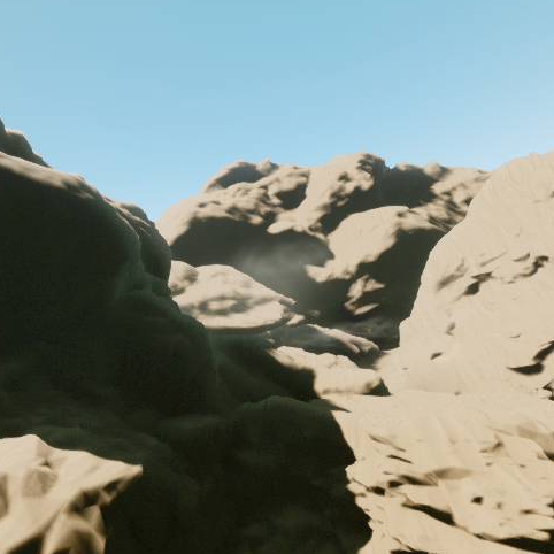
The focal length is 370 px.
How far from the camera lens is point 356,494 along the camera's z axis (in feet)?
45.1

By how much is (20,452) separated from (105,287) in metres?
14.2

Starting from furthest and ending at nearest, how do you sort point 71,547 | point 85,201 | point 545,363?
point 545,363 → point 85,201 → point 71,547

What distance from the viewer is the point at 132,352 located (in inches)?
840

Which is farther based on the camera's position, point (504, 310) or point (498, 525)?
point (504, 310)

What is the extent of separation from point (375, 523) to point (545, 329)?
46.4 metres

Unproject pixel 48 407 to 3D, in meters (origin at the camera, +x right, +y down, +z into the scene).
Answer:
(-9.34, 5.38, 14.32)

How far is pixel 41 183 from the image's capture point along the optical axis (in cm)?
2222

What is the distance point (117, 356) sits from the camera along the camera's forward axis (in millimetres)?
21242

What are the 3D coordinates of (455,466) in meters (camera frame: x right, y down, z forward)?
(6.52, 6.99, 13.34)

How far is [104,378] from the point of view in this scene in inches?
768

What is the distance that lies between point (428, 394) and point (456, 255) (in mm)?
45807

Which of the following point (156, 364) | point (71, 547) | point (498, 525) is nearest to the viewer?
point (71, 547)

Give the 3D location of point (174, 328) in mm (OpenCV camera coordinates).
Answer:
(-7158, 3636, 24951)

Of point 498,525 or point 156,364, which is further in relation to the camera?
point 156,364

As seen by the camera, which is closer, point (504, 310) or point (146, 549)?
point (146, 549)

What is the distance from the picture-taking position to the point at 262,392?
30.6 meters

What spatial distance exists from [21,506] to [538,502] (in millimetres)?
14759

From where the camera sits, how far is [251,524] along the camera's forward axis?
15.1 m

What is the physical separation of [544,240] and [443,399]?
4344cm

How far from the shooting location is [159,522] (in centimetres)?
1077

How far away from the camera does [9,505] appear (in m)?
8.10

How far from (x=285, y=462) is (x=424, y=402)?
13527mm
